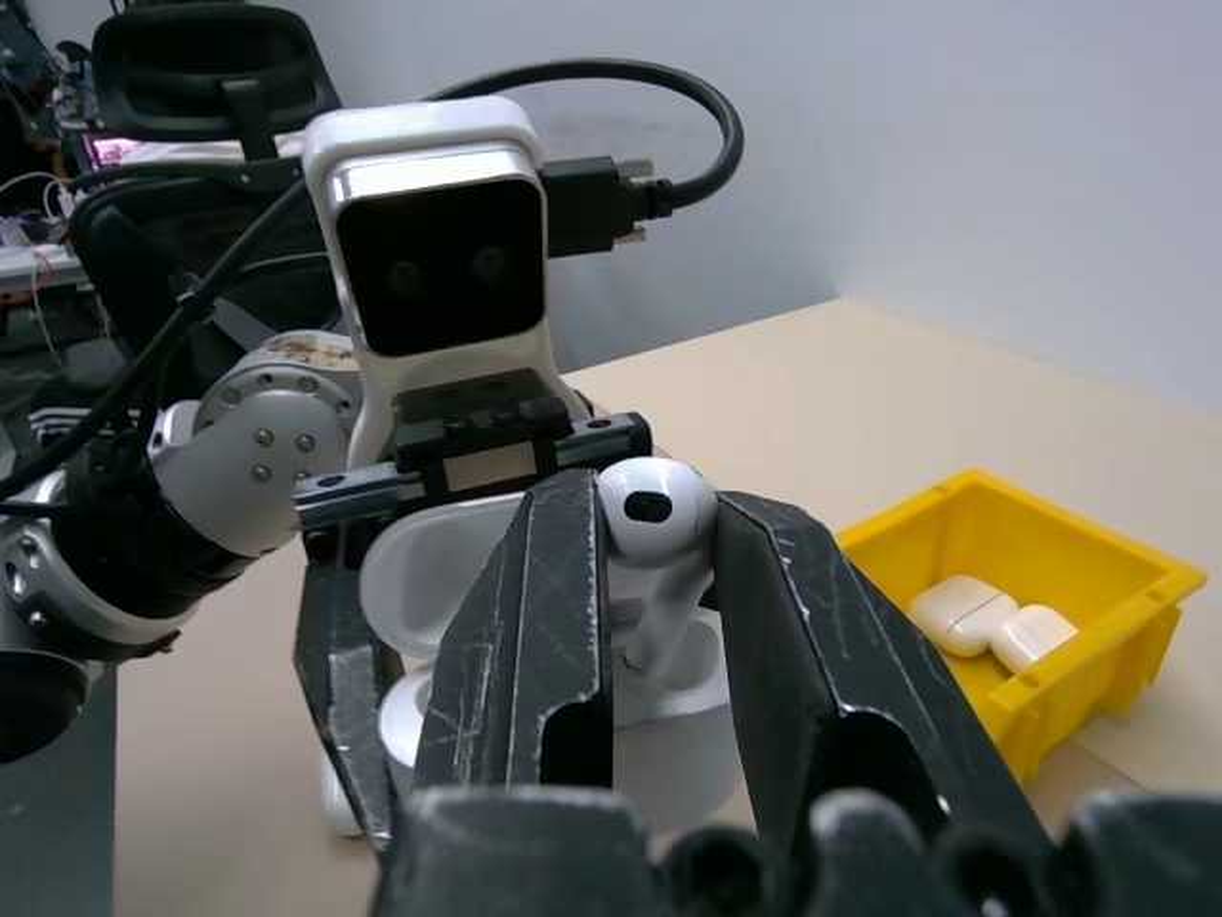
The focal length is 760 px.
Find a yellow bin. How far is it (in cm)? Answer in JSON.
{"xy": [974, 526], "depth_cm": 40.4}
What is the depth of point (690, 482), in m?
0.099
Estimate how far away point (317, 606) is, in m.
0.149
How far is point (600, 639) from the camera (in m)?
0.064
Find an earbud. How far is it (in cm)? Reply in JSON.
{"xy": [659, 505], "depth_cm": 9.8}
